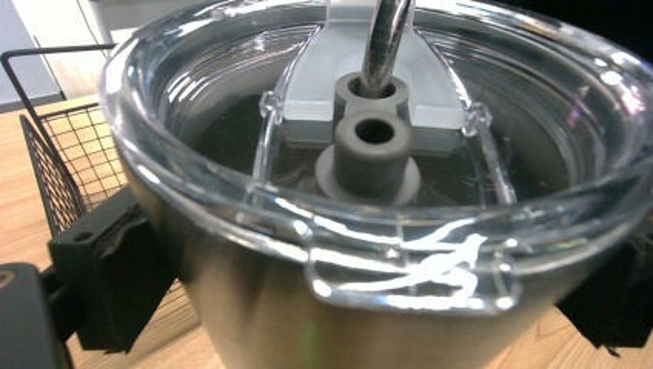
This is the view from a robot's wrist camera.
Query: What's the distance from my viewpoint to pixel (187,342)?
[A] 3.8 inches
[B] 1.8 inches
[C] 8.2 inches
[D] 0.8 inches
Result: C
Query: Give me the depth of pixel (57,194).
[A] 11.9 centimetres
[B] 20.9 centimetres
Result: B
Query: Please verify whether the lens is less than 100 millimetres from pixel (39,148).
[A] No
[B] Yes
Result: A
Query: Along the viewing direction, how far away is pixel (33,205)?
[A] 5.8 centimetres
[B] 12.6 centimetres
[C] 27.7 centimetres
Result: C
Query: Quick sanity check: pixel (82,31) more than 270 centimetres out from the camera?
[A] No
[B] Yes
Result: A
